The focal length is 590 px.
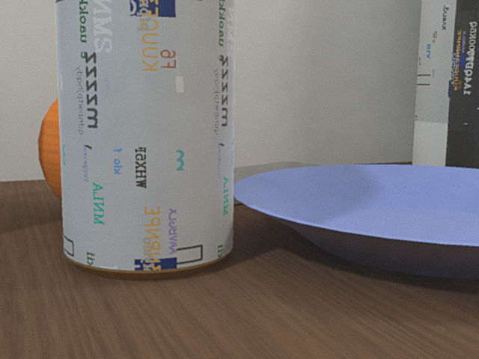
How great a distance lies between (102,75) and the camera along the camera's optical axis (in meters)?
0.20

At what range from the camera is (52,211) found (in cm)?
31.9

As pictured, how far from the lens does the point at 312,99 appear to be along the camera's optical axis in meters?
0.49

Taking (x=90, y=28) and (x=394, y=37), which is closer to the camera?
(x=90, y=28)

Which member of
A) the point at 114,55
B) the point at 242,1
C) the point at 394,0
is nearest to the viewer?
the point at 114,55

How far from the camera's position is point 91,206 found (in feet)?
0.67

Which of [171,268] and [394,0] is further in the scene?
[394,0]

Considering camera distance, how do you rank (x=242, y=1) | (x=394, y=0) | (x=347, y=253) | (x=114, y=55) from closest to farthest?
(x=114, y=55)
(x=347, y=253)
(x=242, y=1)
(x=394, y=0)

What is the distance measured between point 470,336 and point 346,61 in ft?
1.20

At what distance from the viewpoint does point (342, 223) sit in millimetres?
282

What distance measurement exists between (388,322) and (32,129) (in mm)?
312

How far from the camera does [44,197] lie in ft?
1.17

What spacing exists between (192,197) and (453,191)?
180mm

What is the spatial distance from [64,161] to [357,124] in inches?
13.58

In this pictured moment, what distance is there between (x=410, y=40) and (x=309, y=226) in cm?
36.9

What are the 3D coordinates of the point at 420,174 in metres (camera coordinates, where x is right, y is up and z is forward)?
(0.104, 0.003, 0.344)

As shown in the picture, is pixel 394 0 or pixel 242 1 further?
pixel 394 0

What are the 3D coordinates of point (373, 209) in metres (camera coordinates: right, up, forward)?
(0.071, -0.016, 0.315)

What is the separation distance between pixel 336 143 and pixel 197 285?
12.82 inches

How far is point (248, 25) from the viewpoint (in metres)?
0.46

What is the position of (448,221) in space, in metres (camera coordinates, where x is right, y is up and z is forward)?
(0.101, -0.020, 0.288)

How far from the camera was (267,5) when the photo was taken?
1.527ft

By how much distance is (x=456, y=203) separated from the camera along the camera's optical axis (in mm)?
318
